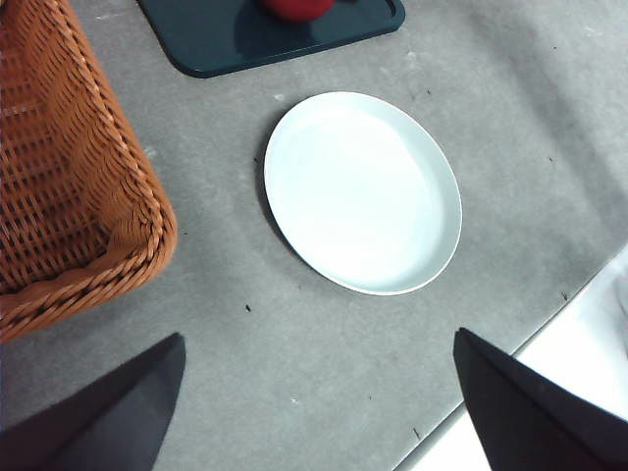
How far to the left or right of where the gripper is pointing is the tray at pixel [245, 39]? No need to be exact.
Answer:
Left: 69 mm.
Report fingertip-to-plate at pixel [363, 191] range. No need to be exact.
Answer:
283 mm.
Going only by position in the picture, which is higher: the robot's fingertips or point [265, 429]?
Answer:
The robot's fingertips.
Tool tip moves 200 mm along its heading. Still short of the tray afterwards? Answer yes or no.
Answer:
Yes.
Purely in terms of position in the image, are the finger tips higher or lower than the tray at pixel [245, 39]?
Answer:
Lower.
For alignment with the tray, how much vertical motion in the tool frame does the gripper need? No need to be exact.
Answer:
Up: 96 mm.
